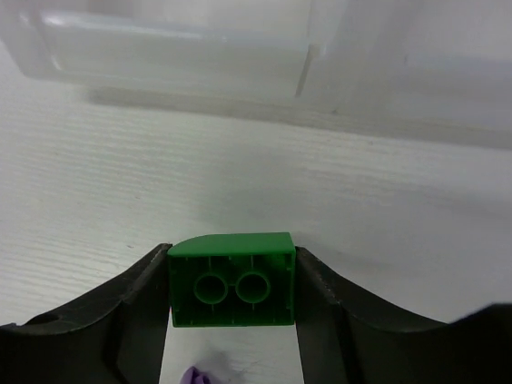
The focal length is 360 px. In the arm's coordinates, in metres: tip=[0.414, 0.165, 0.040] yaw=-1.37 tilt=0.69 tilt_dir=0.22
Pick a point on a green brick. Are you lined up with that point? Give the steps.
Green brick: pixel (231, 280)
Going straight down, the gripper lands at: (231, 253)
Gap right in the image ~ 0.000 m
Gap up in the image ~ -0.010 m
Image right, in the arm's axes = (cos(yaw), sin(yaw)) = (cos(-1.37), sin(-1.37)) = (0.199, -0.980)
Image up, in the arm's axes = (-sin(yaw), cos(yaw)) = (0.980, 0.199)
Move = gap right * image right + gap up * image up = 0.000 * (0.199, -0.980) + (-0.010) * (0.980, 0.199) = (-0.010, -0.002) m
New position = tip + move = (0.414, 0.165) + (-0.010, -0.002) = (0.404, 0.163) m
Length of the move = sqrt((-0.010)**2 + (-0.002)**2) = 0.010 m
Lined up (within 0.02 m)? 0.010 < 0.02, so yes
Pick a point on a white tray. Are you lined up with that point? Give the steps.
White tray: pixel (171, 42)
Going straight down, the gripper lands at: (231, 253)
Gap right in the image ~ -0.019 m
Gap up in the image ~ 0.078 m
Image right, in the arm's axes = (cos(yaw), sin(yaw)) = (cos(-1.37), sin(-1.37)) = (0.199, -0.980)
Image up, in the arm's axes = (-sin(yaw), cos(yaw)) = (0.980, 0.199)
Move = gap right * image right + gap up * image up = -0.019 * (0.199, -0.980) + 0.078 * (0.980, 0.199) = (0.073, 0.034) m
New position = tip + move = (0.414, 0.165) + (0.073, 0.034) = (0.487, 0.199) m
Length of the move = sqrt(0.073**2 + 0.034**2) = 0.081 m
Lined up (within 0.02 m)? 0.081 >= 0.02, so no
